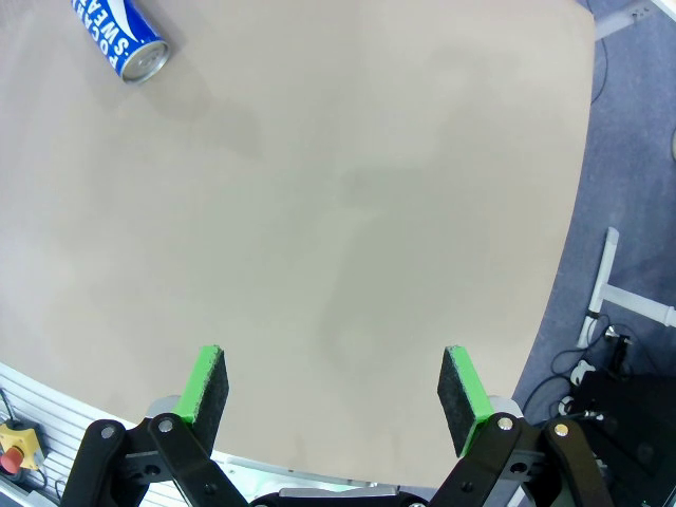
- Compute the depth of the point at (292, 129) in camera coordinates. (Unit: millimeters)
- Close to 321mm.
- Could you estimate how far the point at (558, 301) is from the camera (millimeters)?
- Approximately 1291mm.
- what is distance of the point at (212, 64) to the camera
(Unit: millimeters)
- Its depth is about 306mm.
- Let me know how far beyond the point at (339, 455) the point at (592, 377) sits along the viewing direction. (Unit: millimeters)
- 848mm farther.
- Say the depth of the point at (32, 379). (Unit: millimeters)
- 352mm.
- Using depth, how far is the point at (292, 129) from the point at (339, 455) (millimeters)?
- 328mm
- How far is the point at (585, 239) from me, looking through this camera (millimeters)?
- Approximately 1257mm.
